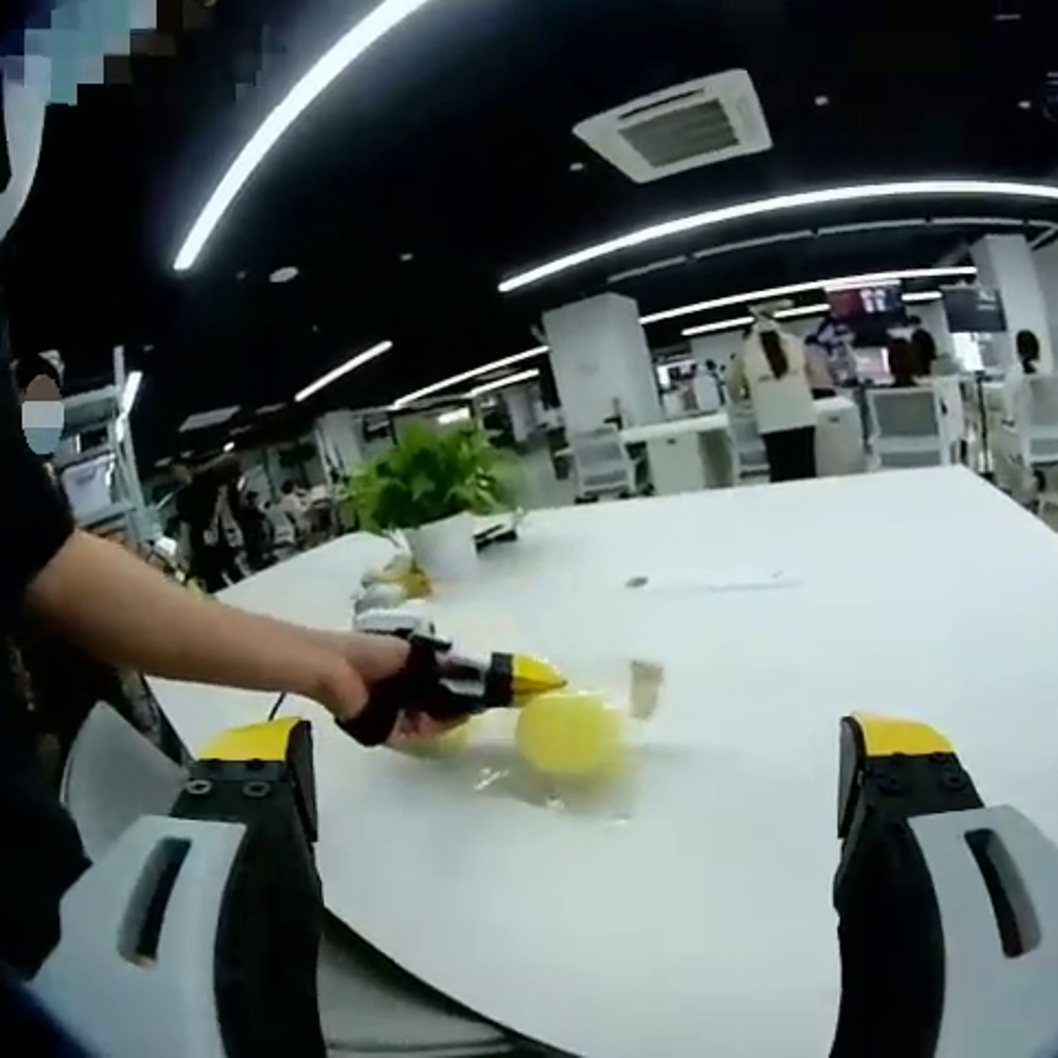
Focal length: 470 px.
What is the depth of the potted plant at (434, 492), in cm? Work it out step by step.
Actual span ≈ 26.0 cm
Opposite edges: (406, 532), (479, 430)
Apparent span = √((479 - 406)² + (532 - 430)²) = 125 px
Distance from the camera = focal length · actual span / apparent span = 470 · 26.0 / 125 = 97.8 cm
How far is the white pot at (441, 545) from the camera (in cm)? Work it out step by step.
Actual span ≈ 13.3 cm
Opposite edges: (415, 562), (475, 542)
Apparent span = √((475 - 415)² + (562 - 542)²) = 63 px
Distance from the camera = focal length · actual span / apparent span = 470 · 13.3 / 63 = 99.2 cm
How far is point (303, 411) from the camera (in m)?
4.986
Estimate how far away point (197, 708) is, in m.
0.521
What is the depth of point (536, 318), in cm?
544.8
